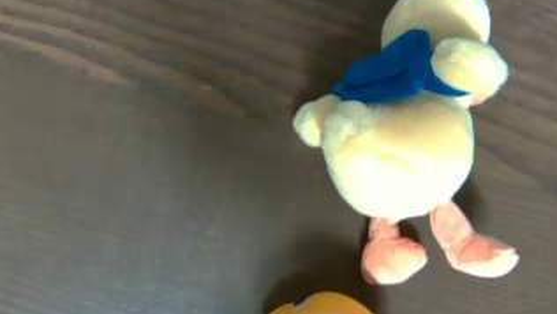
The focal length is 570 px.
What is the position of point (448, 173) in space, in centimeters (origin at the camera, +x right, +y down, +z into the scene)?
(7.2, 0.8, 25.4)

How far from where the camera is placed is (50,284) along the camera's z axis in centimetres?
28.0

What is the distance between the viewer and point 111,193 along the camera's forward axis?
29.1cm

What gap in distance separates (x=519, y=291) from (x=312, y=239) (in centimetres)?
11.1

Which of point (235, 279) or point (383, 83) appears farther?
point (235, 279)

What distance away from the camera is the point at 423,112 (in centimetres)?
25.5

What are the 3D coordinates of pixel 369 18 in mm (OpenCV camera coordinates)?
(47, -73, 323)

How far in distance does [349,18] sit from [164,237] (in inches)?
6.04

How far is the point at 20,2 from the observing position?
0.995 ft

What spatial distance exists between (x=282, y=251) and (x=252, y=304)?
3.1 cm

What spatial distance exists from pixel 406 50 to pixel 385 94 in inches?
0.88

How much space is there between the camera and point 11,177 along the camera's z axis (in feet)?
0.94

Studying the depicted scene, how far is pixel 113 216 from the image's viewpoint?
0.950 ft

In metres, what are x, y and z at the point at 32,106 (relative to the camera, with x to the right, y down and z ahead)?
(-0.130, -0.027, 0.294)

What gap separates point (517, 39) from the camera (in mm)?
331

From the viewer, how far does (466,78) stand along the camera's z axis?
0.803 feet

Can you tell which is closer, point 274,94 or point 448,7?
point 448,7

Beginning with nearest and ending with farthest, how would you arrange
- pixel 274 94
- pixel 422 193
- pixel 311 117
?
pixel 422 193 < pixel 311 117 < pixel 274 94

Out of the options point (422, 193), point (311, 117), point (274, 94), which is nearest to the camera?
point (422, 193)

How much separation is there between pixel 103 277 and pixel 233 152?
94 millimetres

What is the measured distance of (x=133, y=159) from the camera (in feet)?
0.97

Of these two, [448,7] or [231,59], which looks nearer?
[448,7]

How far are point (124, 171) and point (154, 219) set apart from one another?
0.03m
